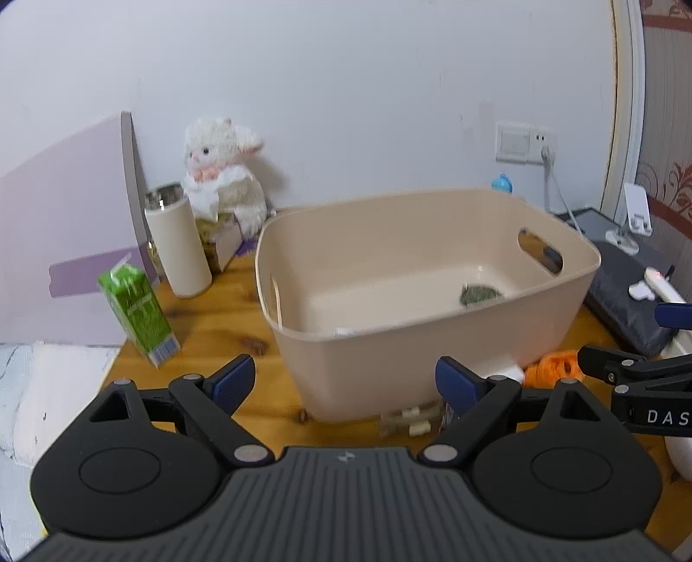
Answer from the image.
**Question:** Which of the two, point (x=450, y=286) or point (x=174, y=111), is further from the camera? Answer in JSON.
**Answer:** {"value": "point (x=174, y=111)"}

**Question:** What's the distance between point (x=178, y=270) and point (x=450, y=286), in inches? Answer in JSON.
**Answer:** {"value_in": 14.2}

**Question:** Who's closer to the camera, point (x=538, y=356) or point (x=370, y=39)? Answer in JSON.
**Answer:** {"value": "point (x=538, y=356)"}

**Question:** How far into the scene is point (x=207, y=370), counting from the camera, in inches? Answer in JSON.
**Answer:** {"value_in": 12.2}

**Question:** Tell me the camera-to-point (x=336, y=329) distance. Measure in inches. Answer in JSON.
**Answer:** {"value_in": 13.8}

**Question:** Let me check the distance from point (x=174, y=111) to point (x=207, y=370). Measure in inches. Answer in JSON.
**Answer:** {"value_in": 20.9}

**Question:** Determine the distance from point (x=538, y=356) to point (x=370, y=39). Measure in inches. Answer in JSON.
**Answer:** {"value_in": 23.2}

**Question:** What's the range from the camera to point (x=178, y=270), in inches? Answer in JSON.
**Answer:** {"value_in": 15.6}

